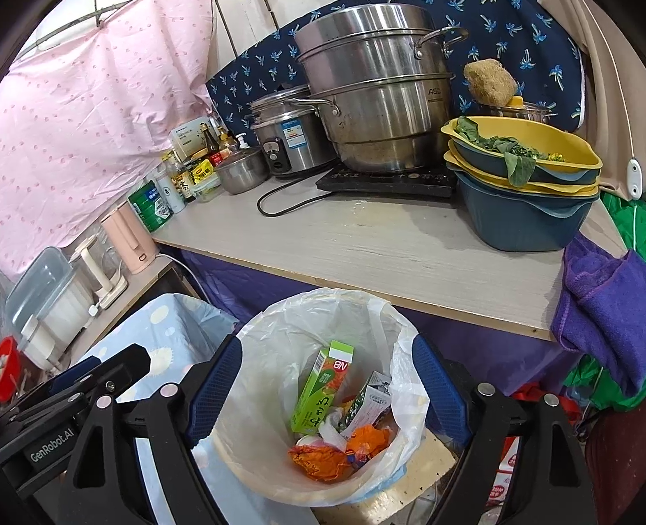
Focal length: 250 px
If I'm looking through this camera, how far away is the point at (x=292, y=67)? (in m)
Answer: 0.702
In this picture, how far from the camera is the point at (x=402, y=295)? (in m)
Answer: 0.273
how far is the point at (x=197, y=165) from the point at (x=228, y=416) in real life
(in m)
Answer: 0.997
Please compute the straight-line distance between the point at (x=341, y=117) and the point at (x=402, y=295). (in m)
Answer: 0.308
Guess how far the point at (x=228, y=416) is from the lens. (in m)
Answer: 0.245
Which one is deeper in the image, the point at (x=341, y=117) or the point at (x=197, y=165)?
Answer: point at (x=197, y=165)
